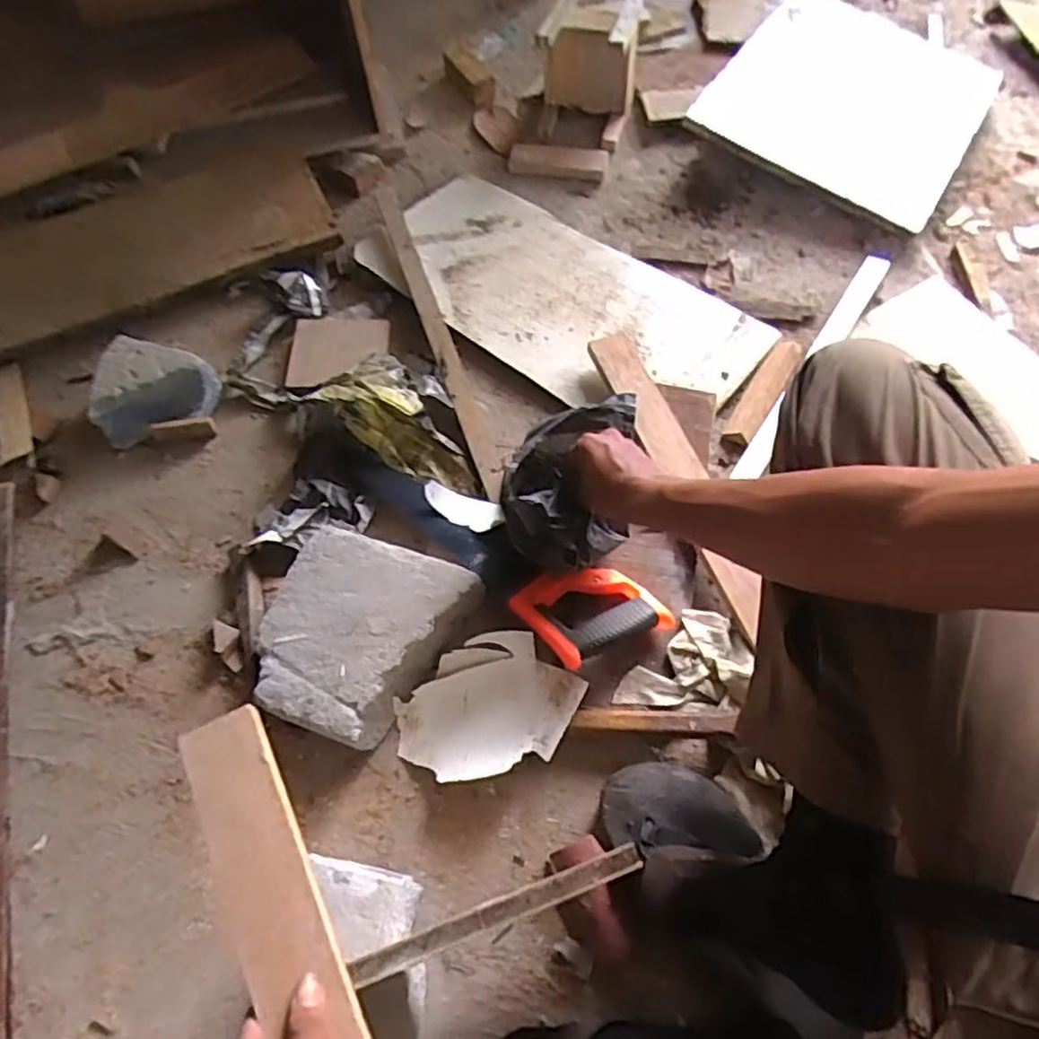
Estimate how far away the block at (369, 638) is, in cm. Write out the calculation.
Edge pixels: (404, 547), (311, 732)
True span ≈ 21.3 cm
Apparent span = √((404 - 311)² + (732 - 547)²) = 207 px
Focal length ≈ 710 px
Depth = focal length · true span / apparent span = 710 · 21.3 / 207 = 73.1 cm
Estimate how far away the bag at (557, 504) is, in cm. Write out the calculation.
Edge pixels: (569, 409), (569, 571)
True span ≈ 16.2 cm
Apparent span = 571 - 409 = 162 px
Depth = focal length · true span / apparent span = 710 · 16.2 / 162 = 71.0 cm
